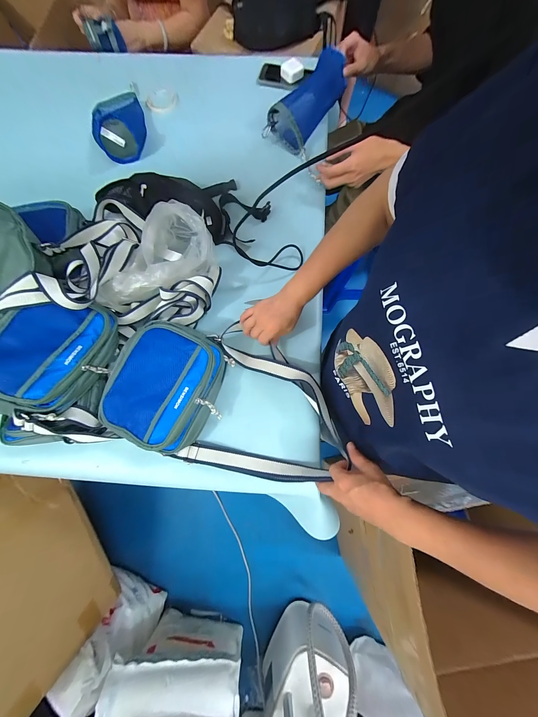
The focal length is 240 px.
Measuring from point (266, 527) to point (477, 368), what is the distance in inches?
45.78

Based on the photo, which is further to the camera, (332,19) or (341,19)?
(341,19)

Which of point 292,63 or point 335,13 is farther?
point 335,13

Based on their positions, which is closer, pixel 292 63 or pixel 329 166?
pixel 329 166

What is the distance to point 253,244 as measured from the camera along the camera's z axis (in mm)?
571

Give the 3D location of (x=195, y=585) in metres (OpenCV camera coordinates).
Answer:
(-0.308, 0.949, 1.006)

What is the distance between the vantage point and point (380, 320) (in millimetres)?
230

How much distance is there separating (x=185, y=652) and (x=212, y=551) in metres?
0.355

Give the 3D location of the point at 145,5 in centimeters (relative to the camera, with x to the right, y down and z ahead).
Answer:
(-39.5, -113.1, 77.2)

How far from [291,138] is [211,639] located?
1579 mm

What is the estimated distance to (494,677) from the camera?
51.2 cm

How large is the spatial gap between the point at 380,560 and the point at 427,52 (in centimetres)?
144.1

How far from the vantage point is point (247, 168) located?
2.016ft

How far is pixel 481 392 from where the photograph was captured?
16.8 cm

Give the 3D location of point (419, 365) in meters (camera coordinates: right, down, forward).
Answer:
(0.128, 0.006, 0.204)

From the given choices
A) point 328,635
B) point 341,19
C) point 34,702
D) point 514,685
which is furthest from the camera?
point 341,19

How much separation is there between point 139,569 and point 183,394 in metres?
1.044

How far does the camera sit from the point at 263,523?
1.062 metres

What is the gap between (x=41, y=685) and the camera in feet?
2.188

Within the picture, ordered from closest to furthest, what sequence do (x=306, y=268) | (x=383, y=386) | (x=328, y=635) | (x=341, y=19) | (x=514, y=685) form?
(x=383, y=386) < (x=306, y=268) < (x=514, y=685) < (x=328, y=635) < (x=341, y=19)

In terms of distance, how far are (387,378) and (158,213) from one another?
0.483 metres

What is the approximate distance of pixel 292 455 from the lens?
45.2cm

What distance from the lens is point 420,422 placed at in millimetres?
204
